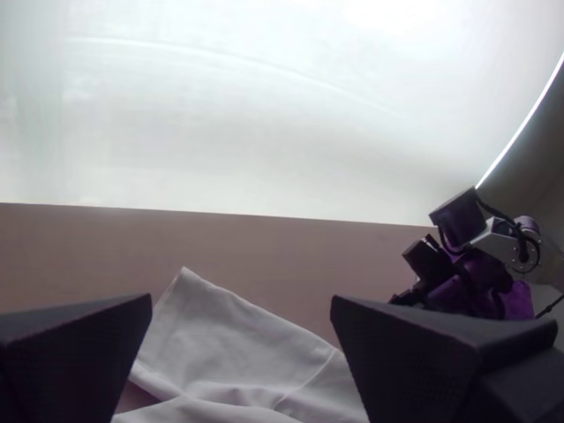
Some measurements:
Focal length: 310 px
Prompt: From the camera, how far is the shirt located at (225, 343)?
Response: 32.7 cm.

Prompt: Identify whichever of the point at (400, 167) and the point at (338, 353) lies farther from the camera.
Response: The point at (400, 167).

Prompt: Tell me if the point at (189, 301) is nearer to the camera than 20 cm. (yes/no)
Response: No.

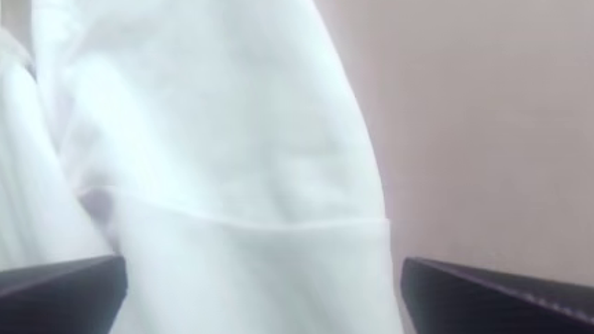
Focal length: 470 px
Prompt: From the camera, how far is the point at (490, 297)?
Response: 7.4 cm.

Prompt: Identify whichever of the point at (270, 62) and the point at (508, 41) lies farther from the camera.
Response: The point at (270, 62).

Prompt: Tell me if the shirt located at (226, 138) is nearer to the camera than 29 cm. (yes/no)
Response: Yes.

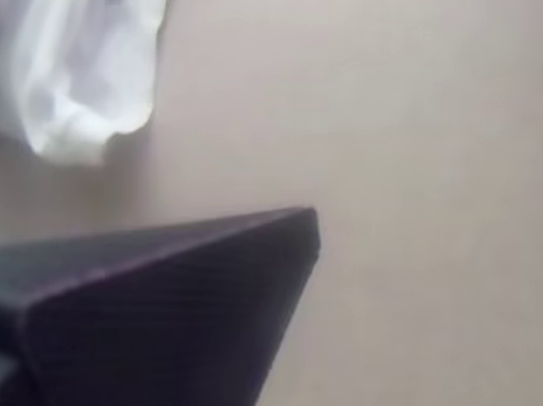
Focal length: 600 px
Prompt: From the camera, how far is the point at (426, 405)?
Response: 22.9 cm.

Prompt: Identify whichever of the point at (449, 89) and the t-shirt located at (93, 2) lies farther from the camera.
Response: The t-shirt located at (93, 2).

Prompt: Tell me if the point at (379, 246) is nearer to the camera than 16 cm. (yes/no)
Response: No.

